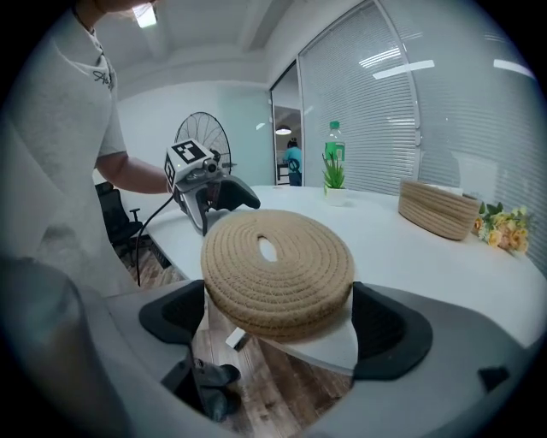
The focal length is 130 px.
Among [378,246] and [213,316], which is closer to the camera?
[378,246]

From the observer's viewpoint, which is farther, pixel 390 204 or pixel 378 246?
pixel 390 204

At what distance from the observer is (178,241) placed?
192mm

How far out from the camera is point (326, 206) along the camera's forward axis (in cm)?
31.2

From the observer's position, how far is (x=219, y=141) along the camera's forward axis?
163.6 centimetres

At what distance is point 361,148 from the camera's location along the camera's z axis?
2.474ft

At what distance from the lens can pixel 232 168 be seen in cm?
185.5

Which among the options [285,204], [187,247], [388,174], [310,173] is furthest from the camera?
[310,173]

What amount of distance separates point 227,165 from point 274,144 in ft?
2.779

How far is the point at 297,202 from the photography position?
0.355m

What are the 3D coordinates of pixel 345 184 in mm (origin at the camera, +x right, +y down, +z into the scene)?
(577, -289, 966)

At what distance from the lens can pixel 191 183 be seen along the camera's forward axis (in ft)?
0.690

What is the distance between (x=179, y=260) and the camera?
149 mm

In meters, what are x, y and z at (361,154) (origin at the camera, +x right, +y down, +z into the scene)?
(0.617, -0.465, 0.764)

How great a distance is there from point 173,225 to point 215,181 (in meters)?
0.149

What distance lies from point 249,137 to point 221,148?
456 mm

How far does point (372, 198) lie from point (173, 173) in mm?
558
